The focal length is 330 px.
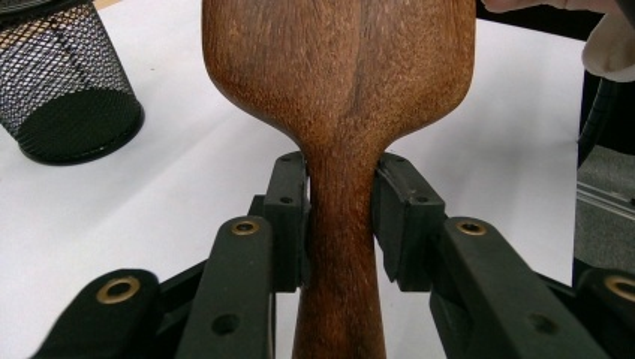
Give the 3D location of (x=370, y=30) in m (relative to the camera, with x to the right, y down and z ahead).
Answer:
(0.013, -0.038, 0.082)

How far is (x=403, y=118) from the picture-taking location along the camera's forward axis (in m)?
0.087

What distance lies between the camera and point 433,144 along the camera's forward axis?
247 millimetres

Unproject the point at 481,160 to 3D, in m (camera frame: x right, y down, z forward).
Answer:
(0.120, -0.014, 0.236)

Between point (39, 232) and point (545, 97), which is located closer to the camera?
point (39, 232)

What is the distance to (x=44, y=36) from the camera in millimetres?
168

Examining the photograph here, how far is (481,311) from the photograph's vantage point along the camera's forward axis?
52mm

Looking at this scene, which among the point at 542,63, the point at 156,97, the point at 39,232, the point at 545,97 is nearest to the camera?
the point at 39,232

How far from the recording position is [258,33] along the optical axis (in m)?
0.082

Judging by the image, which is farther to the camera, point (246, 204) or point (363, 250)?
point (246, 204)

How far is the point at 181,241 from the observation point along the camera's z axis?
183 millimetres

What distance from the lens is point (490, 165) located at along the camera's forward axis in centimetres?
23.4

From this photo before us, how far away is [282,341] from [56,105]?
7.40 inches

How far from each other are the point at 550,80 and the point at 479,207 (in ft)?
0.661

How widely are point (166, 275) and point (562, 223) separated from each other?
0.772 feet

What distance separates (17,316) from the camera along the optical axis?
15.3 centimetres

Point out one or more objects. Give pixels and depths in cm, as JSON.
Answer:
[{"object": "brush handle", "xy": [340, 247], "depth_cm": 8.5}]

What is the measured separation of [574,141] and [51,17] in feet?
1.168
